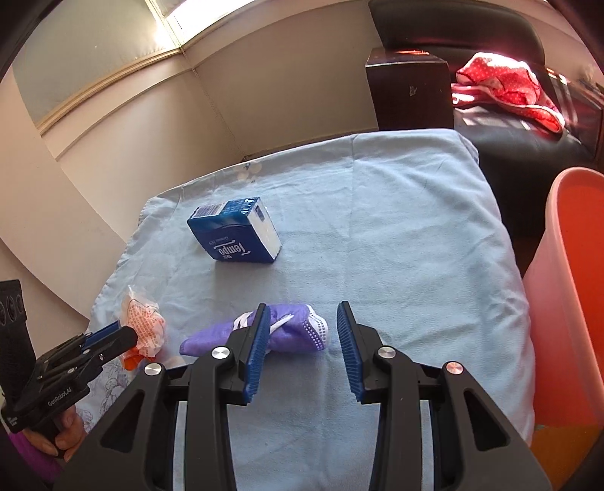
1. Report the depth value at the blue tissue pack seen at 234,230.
17.7 centimetres.
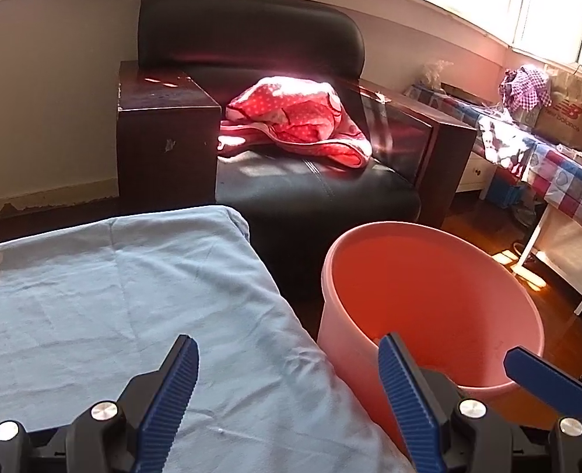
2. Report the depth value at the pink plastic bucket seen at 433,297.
40.6 centimetres.
